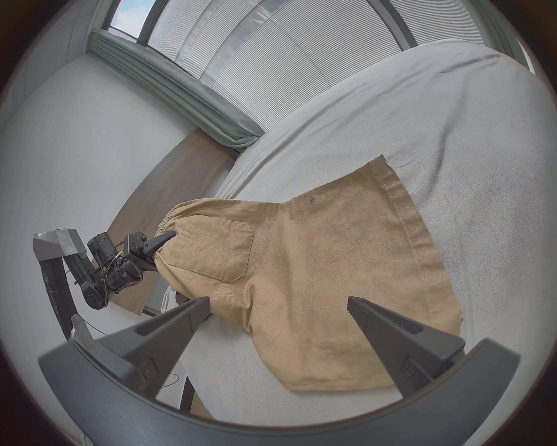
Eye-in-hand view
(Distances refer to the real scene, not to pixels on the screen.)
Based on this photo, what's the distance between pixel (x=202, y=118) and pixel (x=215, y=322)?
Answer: Close to 54.8 in.
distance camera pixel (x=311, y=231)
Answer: Estimated at 9.1 in.
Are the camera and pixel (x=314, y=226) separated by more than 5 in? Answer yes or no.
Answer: yes
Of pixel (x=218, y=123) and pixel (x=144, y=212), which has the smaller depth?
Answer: Pixel (x=144, y=212), I think.
